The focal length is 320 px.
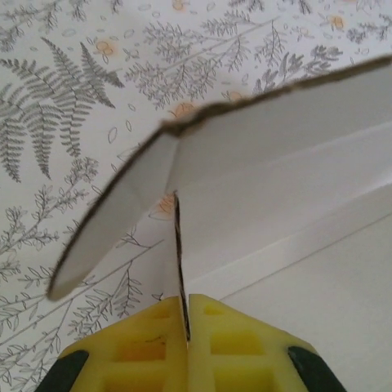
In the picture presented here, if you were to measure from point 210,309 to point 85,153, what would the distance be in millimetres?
160

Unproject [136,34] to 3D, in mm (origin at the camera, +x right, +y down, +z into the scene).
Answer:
(-47, -128, 250)

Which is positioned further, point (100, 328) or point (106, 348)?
point (100, 328)

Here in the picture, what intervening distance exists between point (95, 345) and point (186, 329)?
20 millimetres

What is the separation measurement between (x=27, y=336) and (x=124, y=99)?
6.48 inches

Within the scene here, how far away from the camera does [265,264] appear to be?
218 millimetres

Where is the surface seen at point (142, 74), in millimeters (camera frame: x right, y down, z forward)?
(-41, -92, 239)

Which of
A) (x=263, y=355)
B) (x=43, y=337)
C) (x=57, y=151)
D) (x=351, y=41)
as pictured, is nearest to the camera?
(x=263, y=355)

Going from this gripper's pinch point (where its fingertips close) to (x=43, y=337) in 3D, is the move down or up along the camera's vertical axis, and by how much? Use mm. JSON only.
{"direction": "down", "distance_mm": 44}

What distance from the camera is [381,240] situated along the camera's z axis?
0.811 feet

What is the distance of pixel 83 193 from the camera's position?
0.20m

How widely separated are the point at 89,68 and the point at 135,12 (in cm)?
6.8

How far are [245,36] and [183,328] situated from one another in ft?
0.88

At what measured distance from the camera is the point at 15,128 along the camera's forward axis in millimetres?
204

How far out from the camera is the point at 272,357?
0.199ft

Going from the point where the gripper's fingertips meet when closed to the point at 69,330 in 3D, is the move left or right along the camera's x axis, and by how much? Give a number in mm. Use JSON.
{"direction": "left", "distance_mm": 69}

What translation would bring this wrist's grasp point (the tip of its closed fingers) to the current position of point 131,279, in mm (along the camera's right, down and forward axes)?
(-37, 16, 97)

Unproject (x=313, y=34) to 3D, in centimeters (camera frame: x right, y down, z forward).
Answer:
(10.8, -14.9, 29.4)

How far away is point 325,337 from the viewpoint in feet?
0.68

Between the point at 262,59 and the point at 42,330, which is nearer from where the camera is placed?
the point at 42,330

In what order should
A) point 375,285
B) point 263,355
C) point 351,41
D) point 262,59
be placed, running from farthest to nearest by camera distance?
1. point 351,41
2. point 262,59
3. point 375,285
4. point 263,355

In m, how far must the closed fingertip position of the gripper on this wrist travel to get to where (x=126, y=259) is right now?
0.11

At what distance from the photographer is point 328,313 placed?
21.7 cm

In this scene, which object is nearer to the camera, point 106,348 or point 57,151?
point 106,348

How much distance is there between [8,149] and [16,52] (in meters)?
0.08

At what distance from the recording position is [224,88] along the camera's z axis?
252mm

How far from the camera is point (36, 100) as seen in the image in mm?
214
